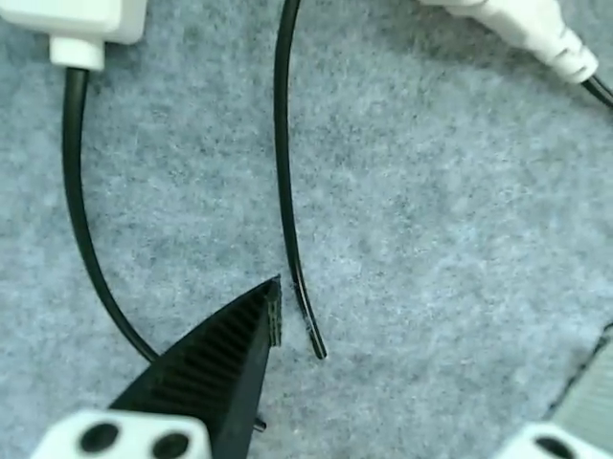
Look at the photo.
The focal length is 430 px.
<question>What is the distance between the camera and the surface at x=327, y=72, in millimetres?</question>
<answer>115 mm</answer>
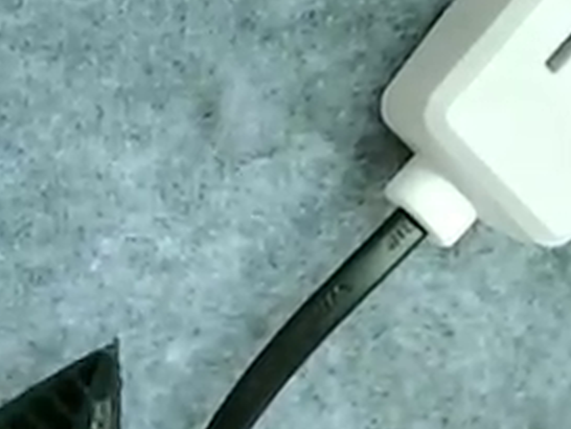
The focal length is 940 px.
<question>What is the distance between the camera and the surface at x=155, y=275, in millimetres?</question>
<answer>130 mm</answer>
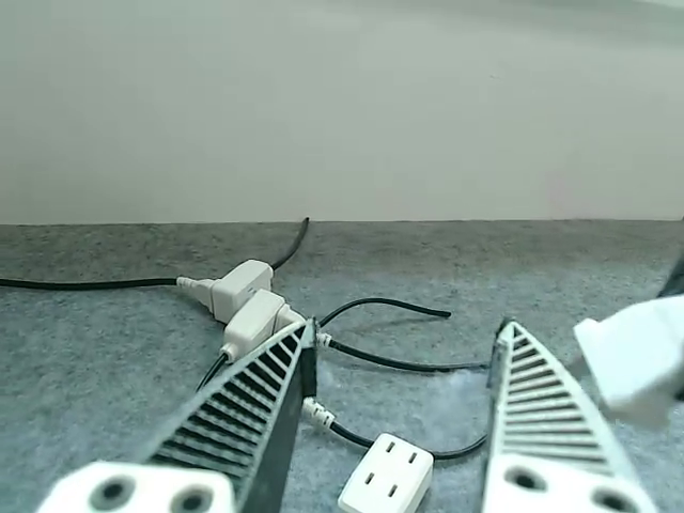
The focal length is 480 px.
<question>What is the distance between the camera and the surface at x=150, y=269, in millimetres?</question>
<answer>385 mm</answer>
